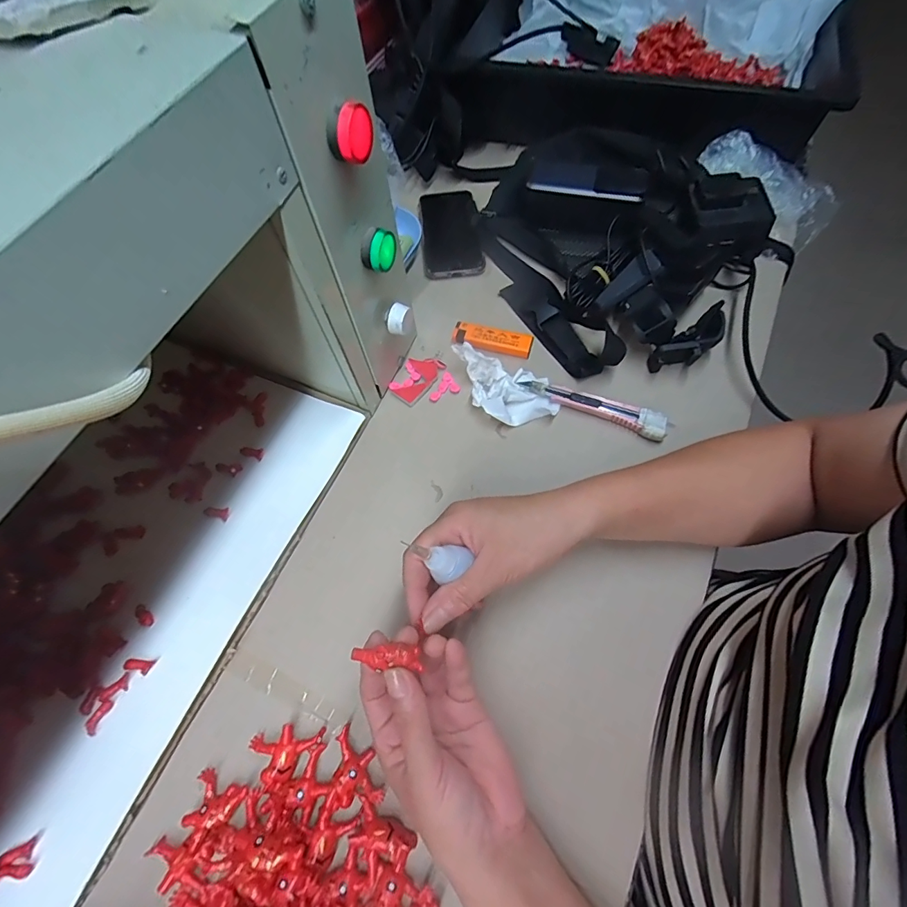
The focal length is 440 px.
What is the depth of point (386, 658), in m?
0.25
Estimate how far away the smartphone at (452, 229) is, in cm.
51.9
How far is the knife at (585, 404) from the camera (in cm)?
40.4
